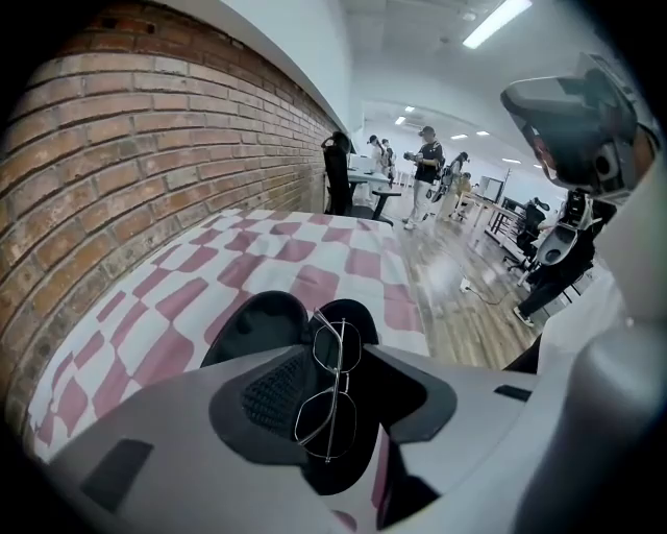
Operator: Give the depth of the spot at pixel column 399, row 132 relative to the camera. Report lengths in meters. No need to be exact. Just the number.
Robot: 3.9
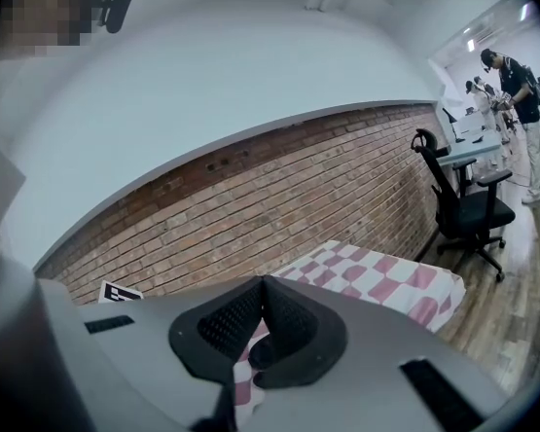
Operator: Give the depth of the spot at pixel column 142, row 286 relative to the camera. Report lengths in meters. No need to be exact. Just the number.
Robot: 0.6
